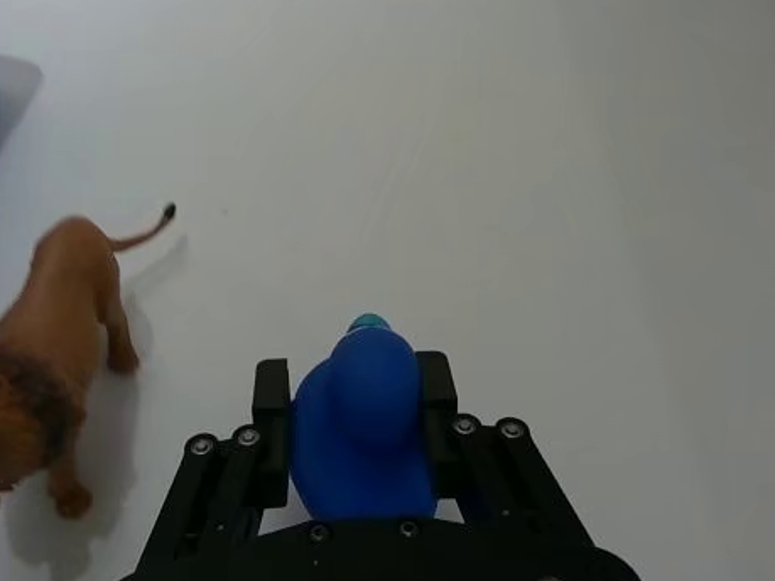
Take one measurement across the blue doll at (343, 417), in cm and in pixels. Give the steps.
Real size ≈ 3.0 cm
Opposite edges: (292, 419), (417, 415)
Apparent size = √((417 − 292)² + (419 − 415)²) = 125 px
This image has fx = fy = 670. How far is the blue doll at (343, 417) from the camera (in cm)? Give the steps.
Depth = focal length × real size / apparent size = 670 × 3.0 / 125 = 16.1 cm
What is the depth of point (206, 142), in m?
0.284
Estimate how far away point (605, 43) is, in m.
0.366
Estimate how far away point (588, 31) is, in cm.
37.2
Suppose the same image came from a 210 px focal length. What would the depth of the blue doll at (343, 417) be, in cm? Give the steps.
Depth = focal length × real size / apparent size = 210 × 3.0 / 125 = 5.0 cm
